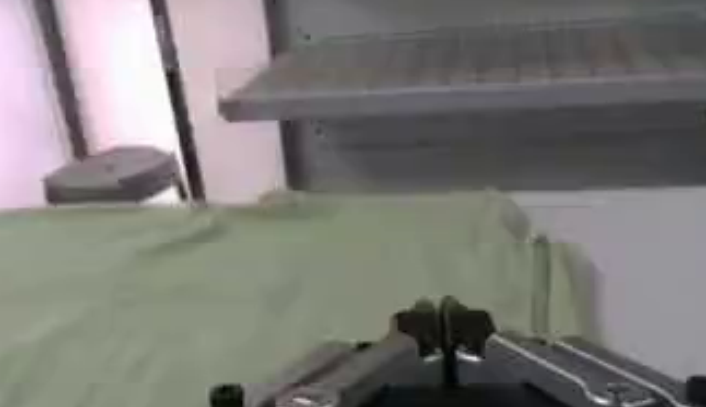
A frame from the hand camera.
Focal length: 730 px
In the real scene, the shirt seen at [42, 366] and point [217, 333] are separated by 0.10m, point to point.
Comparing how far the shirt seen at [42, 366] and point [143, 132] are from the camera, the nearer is the shirt seen at [42, 366].
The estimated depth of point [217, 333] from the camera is 0.44m.
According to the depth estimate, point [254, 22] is 1.71m from the camera.
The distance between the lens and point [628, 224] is 0.49m.
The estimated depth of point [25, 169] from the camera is 2.12m.
